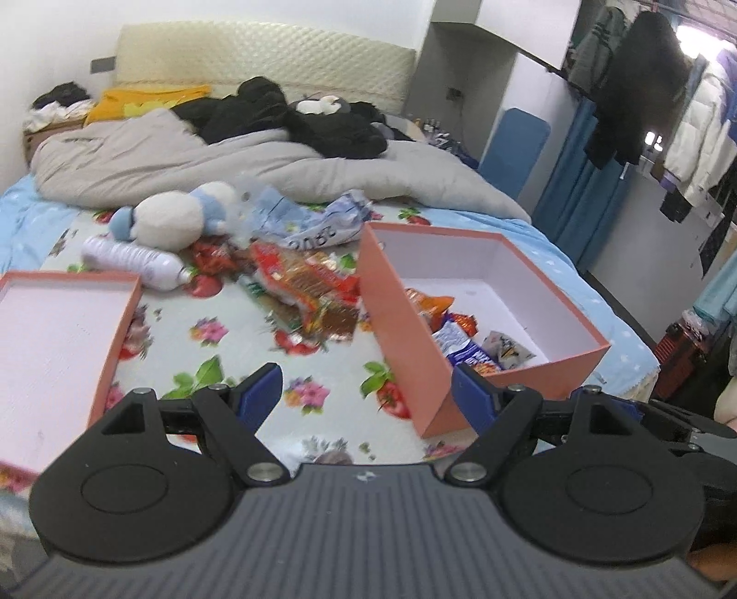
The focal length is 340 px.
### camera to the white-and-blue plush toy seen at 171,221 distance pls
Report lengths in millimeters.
Around 498 mm.

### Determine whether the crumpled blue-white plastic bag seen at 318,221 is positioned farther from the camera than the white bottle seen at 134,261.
yep

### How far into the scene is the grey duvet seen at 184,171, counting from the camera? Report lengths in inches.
Close to 26.4 in.

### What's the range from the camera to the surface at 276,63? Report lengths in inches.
It's roughly 63.8 in from the lens.

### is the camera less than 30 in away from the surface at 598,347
yep

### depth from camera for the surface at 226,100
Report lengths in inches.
Around 40.6 in.

